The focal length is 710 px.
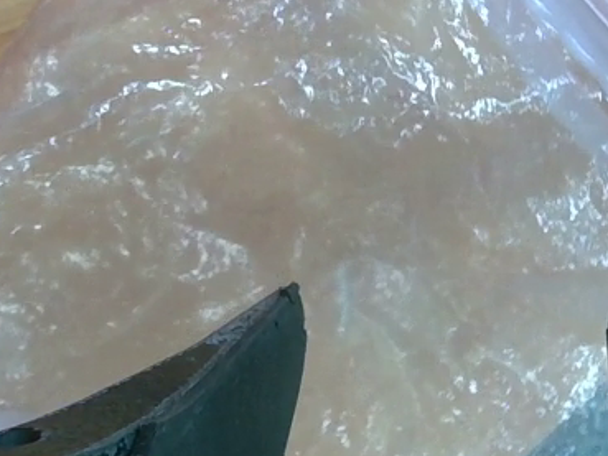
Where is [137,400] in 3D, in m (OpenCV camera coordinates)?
(-0.020, 0.021, 0.095)

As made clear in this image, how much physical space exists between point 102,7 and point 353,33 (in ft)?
0.356

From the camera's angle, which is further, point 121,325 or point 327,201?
point 327,201

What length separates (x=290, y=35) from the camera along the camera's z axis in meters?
0.339

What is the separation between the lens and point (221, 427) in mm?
101

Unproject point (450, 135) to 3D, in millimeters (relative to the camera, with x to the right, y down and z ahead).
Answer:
(73, -46, 350)

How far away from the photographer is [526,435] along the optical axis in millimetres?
328

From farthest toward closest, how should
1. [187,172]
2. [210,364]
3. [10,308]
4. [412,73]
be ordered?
[412,73] > [187,172] > [10,308] > [210,364]

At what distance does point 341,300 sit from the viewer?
1.062 feet

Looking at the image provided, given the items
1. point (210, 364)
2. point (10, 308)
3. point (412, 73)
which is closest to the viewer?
point (210, 364)

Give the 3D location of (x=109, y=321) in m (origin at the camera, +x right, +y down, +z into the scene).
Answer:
(-0.073, 0.037, 0.300)

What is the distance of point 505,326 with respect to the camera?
336 mm

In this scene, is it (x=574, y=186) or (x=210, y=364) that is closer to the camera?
(x=210, y=364)

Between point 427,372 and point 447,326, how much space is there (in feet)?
0.078

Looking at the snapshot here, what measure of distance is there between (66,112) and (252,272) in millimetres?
96

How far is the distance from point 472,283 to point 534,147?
83mm

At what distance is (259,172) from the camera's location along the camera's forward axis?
0.325 metres

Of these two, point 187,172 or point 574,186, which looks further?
point 574,186

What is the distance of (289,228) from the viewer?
32.5cm

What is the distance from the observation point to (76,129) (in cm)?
30.7

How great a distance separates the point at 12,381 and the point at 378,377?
14.1 cm

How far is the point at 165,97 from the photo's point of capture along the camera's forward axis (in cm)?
31.9

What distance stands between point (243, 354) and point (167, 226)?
8.13 inches
